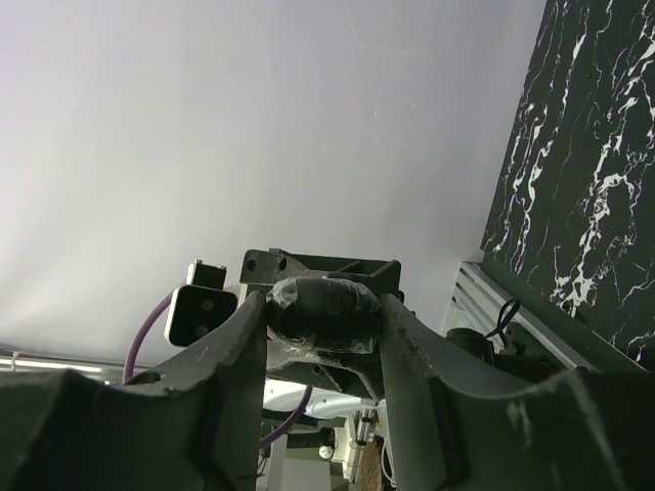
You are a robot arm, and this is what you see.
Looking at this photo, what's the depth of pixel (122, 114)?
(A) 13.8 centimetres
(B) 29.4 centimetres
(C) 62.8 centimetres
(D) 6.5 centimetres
C

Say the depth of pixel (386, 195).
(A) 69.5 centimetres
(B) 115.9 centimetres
A

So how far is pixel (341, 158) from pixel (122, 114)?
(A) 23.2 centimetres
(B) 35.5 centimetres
B

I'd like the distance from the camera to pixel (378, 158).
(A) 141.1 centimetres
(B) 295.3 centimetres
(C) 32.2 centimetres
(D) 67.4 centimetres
D

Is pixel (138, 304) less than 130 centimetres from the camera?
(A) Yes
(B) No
A

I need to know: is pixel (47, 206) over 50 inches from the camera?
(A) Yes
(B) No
B

